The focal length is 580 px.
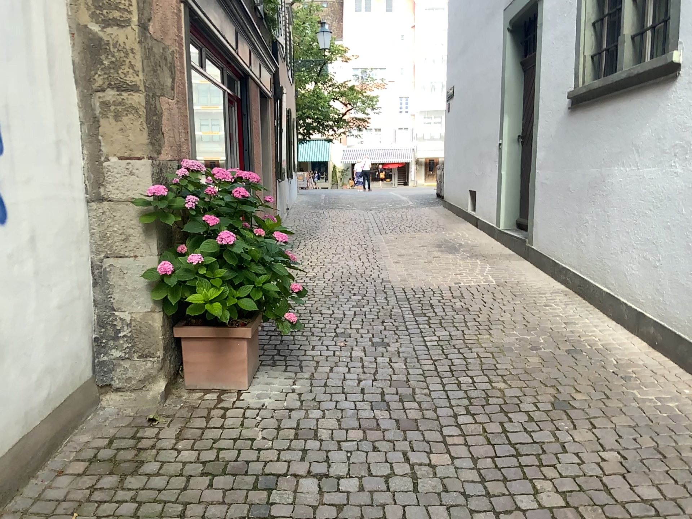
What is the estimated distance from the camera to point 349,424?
2.99m

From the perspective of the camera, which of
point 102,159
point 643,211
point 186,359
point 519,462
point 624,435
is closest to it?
point 519,462

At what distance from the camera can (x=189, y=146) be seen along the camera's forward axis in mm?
3750

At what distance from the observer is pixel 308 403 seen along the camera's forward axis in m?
3.23

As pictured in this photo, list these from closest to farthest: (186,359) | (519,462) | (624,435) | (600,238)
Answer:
1. (519,462)
2. (624,435)
3. (186,359)
4. (600,238)

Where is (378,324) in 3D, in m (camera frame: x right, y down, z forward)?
(0.31, 0.52, 4.62)

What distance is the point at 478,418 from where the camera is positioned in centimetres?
304

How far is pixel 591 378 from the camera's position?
3443mm

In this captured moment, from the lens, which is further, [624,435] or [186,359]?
[186,359]

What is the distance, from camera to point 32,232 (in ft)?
8.19

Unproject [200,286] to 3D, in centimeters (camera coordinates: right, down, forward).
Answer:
(-75, 14, 306)

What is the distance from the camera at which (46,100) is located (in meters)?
2.62

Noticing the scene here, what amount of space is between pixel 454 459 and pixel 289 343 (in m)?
1.73

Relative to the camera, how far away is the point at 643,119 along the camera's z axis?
13.3 ft

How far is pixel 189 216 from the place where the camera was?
3158mm

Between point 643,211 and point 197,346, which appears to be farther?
point 643,211

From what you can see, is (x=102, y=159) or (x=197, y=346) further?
(x=197, y=346)

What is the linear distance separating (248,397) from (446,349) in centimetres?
149

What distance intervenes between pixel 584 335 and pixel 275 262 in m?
2.36

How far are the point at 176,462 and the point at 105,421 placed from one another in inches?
23.8

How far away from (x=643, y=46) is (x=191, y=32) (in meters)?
3.27

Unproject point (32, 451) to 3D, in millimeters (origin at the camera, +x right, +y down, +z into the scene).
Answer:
(-1334, 831, 2496)

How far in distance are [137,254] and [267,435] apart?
3.88 feet
